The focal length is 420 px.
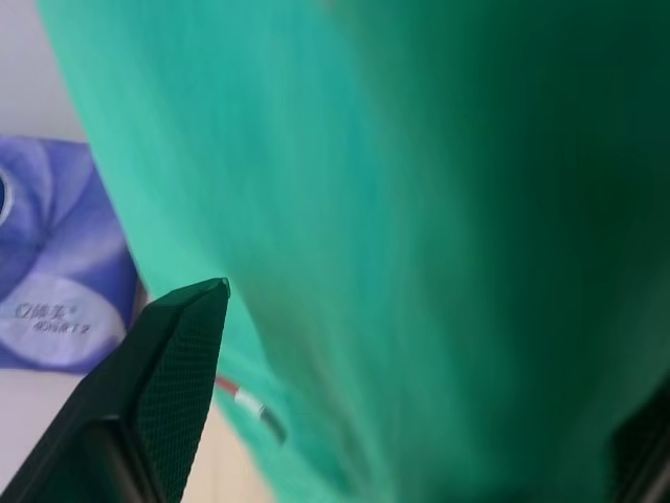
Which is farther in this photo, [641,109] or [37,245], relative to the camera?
[37,245]

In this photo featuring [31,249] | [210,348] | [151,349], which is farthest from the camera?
[31,249]

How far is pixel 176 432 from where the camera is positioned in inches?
2.77

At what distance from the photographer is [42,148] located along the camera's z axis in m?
0.419

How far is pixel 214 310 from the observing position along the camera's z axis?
0.300 ft

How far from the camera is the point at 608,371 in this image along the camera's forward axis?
81mm

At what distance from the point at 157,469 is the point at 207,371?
0.085 feet

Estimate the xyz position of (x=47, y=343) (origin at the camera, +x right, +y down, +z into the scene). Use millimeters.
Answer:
(-269, 84, 381)

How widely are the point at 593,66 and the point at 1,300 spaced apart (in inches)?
18.82

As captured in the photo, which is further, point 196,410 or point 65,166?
point 65,166

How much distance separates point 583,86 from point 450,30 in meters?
0.032

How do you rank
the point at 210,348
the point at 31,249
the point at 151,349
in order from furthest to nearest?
the point at 31,249 > the point at 210,348 > the point at 151,349

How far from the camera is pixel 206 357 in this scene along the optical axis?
8.6 centimetres

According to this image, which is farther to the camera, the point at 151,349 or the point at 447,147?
the point at 447,147

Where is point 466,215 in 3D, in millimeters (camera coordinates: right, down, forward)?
(32, -9, 101)

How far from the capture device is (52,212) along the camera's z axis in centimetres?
40.6

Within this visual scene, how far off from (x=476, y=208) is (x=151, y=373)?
0.078 m

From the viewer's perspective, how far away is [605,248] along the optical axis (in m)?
0.085

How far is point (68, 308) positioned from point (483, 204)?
417mm

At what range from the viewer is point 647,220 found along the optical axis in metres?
0.080

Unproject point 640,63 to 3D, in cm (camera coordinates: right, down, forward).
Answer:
(6.2, -3.9, 8.3)

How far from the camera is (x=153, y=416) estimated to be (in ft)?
0.205
